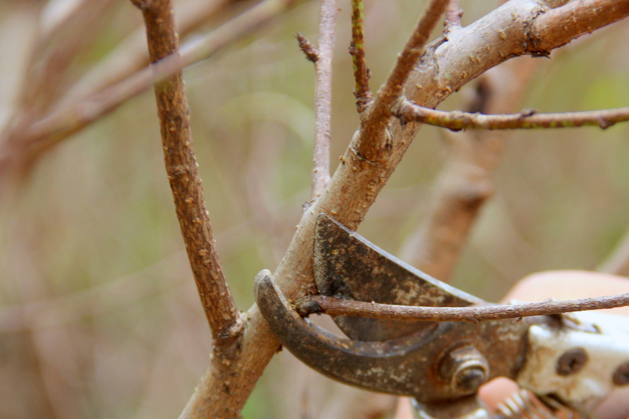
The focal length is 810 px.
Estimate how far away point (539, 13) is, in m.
0.16
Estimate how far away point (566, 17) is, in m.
0.16
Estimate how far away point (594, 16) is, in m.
0.15
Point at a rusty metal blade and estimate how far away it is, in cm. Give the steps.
Pixel: (374, 282)
Endpoints: (315, 249), (483, 304)
Span in pixels = sqrt((483 - 315)^2 + (304 - 249)^2) = 177 px
Physical span: about 4.1 cm
Depth = focal length * physical span / span in pixels = 810 * 4.1 / 177 = 18.8 cm
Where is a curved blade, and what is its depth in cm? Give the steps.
Pixel: (351, 352)
Endpoints: (258, 308), (446, 388)
Span in pixels = sqrt((446 - 258)^2 + (388 - 308)^2) = 204 px
Physical span: about 5.0 cm
Depth = focal length * physical span / span in pixels = 810 * 5.0 / 204 = 19.9 cm
